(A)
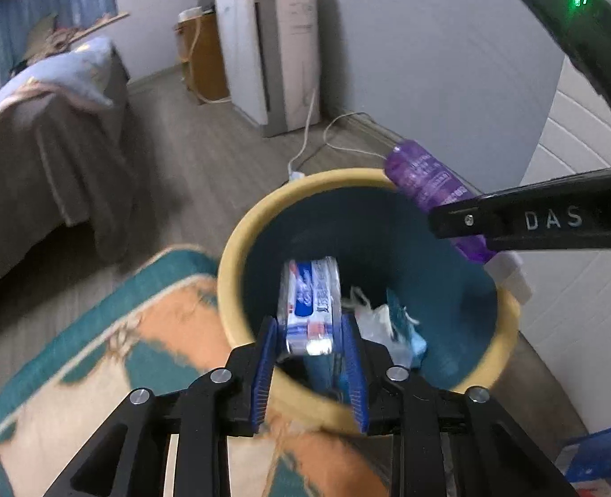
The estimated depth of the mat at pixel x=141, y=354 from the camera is 19cm.
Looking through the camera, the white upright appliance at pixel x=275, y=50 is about 69cm away.
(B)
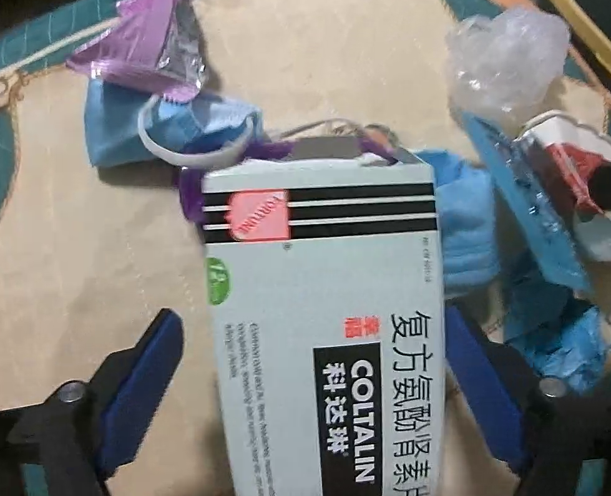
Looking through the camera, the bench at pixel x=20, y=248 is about 15cm away.
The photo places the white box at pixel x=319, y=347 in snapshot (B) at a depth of 11cm.
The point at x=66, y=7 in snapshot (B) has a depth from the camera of 19cm.
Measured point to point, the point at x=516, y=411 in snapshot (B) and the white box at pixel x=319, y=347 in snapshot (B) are 6cm apart.
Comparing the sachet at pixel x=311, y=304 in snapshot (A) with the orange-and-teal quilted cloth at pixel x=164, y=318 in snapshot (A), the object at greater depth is the orange-and-teal quilted cloth.
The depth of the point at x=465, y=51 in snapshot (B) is 18cm.
